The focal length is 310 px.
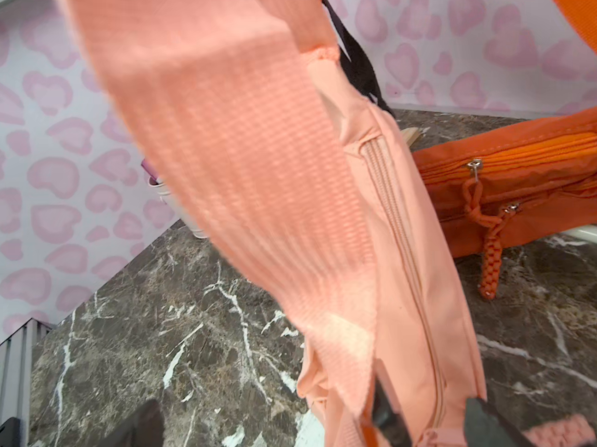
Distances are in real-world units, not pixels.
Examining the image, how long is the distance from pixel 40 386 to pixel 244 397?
35.6 cm

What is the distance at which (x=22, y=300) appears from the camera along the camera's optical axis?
0.591 m

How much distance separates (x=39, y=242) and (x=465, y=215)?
69.0 centimetres

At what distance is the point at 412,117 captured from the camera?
51.5 cm

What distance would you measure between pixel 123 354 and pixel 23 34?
0.476 meters

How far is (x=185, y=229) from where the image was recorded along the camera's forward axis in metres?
0.588

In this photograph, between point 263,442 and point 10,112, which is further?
point 10,112

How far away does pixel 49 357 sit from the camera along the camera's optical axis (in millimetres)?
505

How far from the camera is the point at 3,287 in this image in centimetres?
56.9

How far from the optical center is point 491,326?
0.261 metres

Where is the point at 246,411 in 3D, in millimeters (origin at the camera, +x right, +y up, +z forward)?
(-49, -171, 307)

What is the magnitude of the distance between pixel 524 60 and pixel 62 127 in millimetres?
727

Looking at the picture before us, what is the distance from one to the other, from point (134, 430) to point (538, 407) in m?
0.262

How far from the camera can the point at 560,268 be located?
266 millimetres

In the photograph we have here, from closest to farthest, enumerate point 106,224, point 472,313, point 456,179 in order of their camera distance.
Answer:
point 456,179
point 472,313
point 106,224

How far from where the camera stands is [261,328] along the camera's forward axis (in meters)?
0.365

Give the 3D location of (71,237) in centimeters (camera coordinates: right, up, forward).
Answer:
(-42.9, -2.5, 60.7)

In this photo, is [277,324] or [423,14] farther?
[423,14]

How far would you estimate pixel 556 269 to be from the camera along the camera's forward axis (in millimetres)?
267

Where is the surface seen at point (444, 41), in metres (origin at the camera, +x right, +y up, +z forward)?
(0.224, 0.260, 0.460)

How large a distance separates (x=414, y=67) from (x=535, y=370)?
0.465m

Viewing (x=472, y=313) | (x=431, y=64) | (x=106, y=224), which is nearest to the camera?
(x=472, y=313)

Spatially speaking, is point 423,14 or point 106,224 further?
point 106,224
